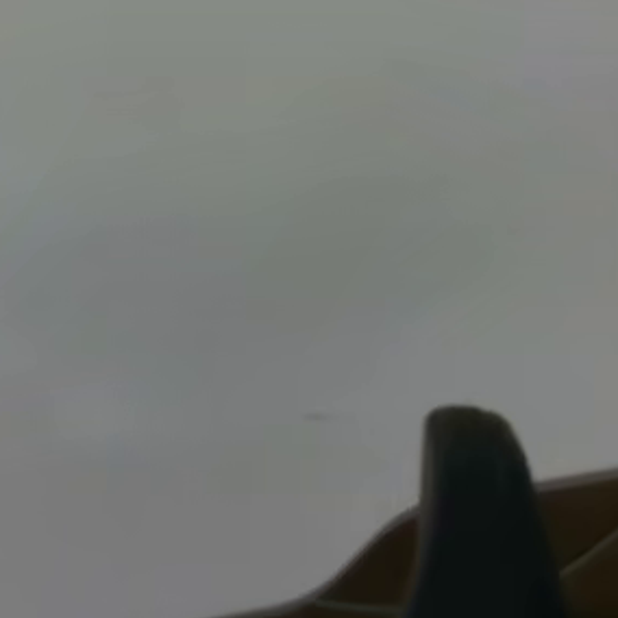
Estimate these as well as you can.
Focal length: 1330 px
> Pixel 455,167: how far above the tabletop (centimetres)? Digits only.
0.0
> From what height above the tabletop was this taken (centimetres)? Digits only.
46.3
